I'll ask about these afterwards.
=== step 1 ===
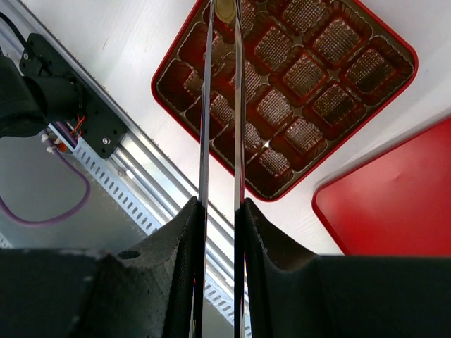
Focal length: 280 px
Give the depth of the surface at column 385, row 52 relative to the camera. 219 millimetres
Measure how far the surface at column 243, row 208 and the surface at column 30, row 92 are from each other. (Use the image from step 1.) 312 millimetres
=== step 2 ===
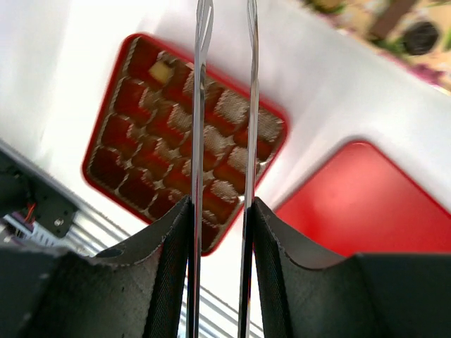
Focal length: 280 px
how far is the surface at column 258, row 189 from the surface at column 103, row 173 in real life 187 millimetres
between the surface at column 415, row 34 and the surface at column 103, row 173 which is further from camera the surface at column 103, row 173
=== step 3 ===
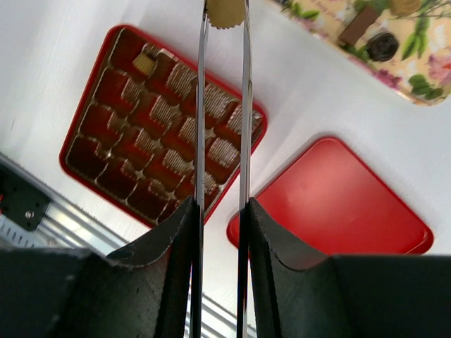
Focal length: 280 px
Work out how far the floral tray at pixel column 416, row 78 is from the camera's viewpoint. 279 millimetres
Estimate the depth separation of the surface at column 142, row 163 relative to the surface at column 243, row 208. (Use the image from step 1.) 267 millimetres
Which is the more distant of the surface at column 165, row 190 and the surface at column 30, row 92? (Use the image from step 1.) the surface at column 165, row 190
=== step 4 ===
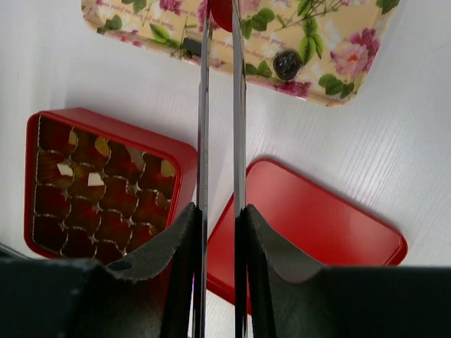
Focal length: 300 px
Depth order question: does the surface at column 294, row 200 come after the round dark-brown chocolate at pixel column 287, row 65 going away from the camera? yes
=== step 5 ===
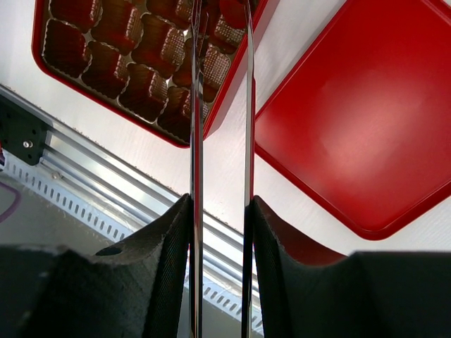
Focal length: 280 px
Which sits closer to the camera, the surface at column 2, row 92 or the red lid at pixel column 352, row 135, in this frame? the red lid at pixel column 352, row 135
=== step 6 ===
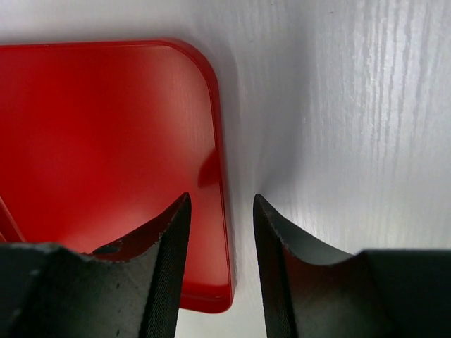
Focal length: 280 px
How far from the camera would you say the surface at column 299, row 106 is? 118 millimetres
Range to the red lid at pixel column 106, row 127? 147 millimetres
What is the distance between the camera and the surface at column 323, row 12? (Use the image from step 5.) 233 millimetres
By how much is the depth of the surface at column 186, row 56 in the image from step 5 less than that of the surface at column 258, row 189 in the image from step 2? 84 millimetres
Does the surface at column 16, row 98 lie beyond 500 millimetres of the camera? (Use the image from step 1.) no
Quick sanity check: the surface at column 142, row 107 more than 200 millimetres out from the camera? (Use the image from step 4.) yes
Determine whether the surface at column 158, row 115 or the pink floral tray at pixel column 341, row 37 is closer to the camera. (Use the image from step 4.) the pink floral tray at pixel column 341, row 37
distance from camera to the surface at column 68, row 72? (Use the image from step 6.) 135 millimetres
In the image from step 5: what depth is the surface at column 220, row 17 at 246 millimetres
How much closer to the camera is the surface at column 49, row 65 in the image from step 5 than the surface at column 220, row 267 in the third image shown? 119 millimetres
